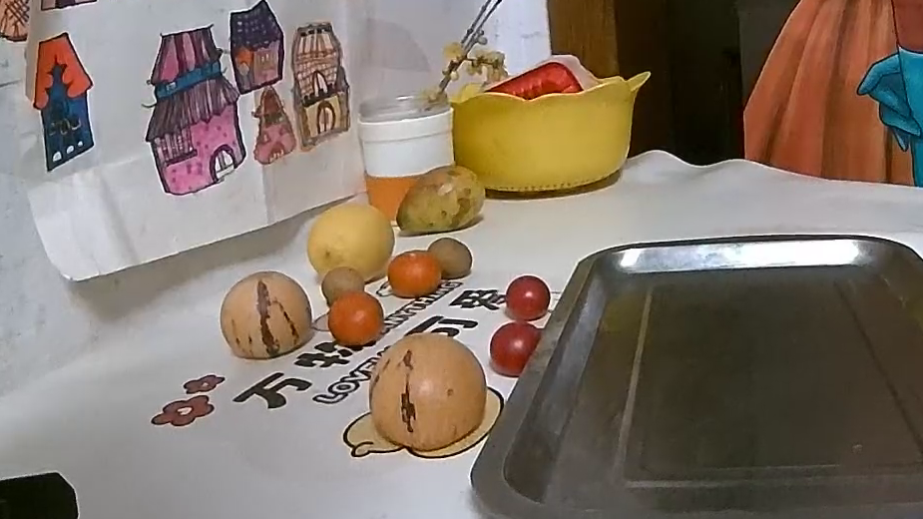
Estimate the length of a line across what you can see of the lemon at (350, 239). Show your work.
Actual size ≈ 5.7 cm
Opposite edges: (307, 237), (394, 242)
Size in pixels = √((394 − 307)² + (242 − 237)²) = 87 px
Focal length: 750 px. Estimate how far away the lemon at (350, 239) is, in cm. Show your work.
Distance = focal length × actual size / size in pixels = 750 × 5.7 / 87 = 49.1 cm
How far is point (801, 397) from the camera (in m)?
0.294
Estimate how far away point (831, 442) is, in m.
0.260
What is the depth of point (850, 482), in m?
0.235
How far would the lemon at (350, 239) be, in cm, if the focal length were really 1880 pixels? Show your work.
Distance = focal length × actual size / size in pixels = 1880 × 5.7 / 87 = 123.2 cm
